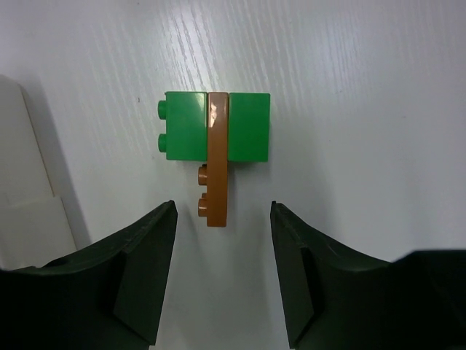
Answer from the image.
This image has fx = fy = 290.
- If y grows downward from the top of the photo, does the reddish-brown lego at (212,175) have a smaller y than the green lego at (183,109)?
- no
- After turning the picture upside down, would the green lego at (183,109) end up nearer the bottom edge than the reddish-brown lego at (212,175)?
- yes
